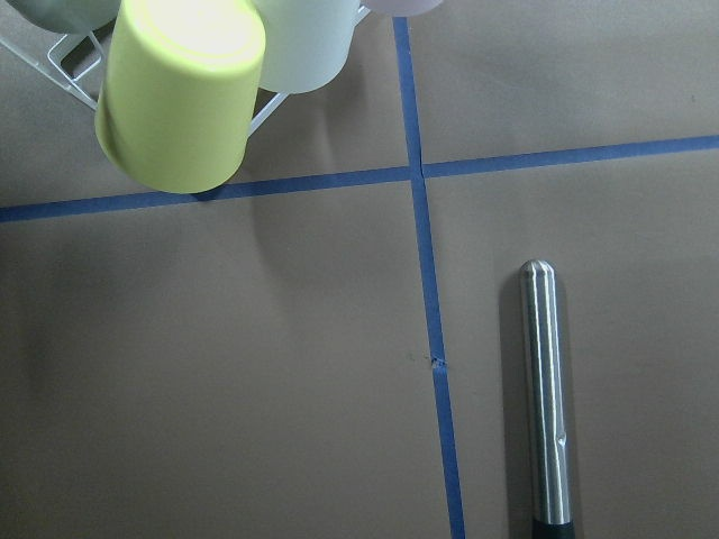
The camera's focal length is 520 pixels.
For this image, is the spot at (547, 434) less than 80 cm away from the camera? Yes or no?

Yes

What depth does the camera see the spot at (470, 216) at, in cm? Just the number.

36.5

What's the depth of the spot at (460, 384) in this frame, in cm? Just the number.

36.2

Under 60 cm from the camera, the spot at (437, 398)? Yes or no?

Yes

is the spot at (610, 421) closer than 70 cm to the camera
Yes or no?

Yes

What's the depth of the spot at (677, 490) in this frame, in cm? Just the number.

36.7

